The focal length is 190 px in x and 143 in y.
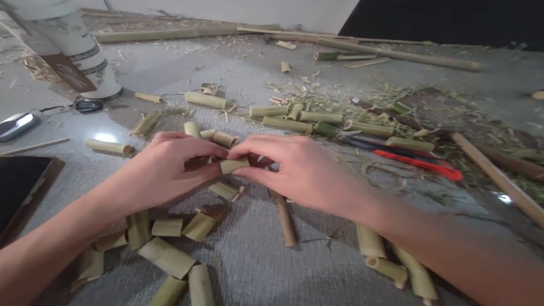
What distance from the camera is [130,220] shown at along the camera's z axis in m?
0.182

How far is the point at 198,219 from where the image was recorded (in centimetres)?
20.0

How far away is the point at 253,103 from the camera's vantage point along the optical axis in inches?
13.59

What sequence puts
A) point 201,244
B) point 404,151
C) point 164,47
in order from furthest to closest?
point 164,47 → point 404,151 → point 201,244

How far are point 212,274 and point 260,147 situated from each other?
0.578 feet

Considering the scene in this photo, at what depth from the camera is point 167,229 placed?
193 millimetres

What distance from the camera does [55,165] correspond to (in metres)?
0.204

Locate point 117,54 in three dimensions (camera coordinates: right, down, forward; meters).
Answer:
(-0.342, -0.293, 0.350)

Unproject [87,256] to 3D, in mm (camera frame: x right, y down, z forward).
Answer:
(-176, 133, 163)

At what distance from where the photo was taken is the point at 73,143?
0.743ft

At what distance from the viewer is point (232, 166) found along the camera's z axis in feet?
0.695

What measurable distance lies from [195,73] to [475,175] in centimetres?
52.4

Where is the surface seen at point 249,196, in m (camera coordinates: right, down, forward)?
(-0.029, 0.073, 0.248)

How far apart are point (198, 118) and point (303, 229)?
25.7 centimetres

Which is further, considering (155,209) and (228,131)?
(228,131)

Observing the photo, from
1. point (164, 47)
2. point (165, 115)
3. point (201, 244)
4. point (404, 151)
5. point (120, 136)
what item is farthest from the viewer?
point (164, 47)

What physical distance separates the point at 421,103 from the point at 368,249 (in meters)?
0.386

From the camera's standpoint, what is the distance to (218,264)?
0.200 metres

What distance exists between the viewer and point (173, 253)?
0.587 feet

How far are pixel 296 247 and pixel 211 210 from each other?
107 mm

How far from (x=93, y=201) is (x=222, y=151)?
133 millimetres

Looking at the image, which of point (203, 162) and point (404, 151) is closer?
point (203, 162)

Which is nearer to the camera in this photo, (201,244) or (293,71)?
(201,244)
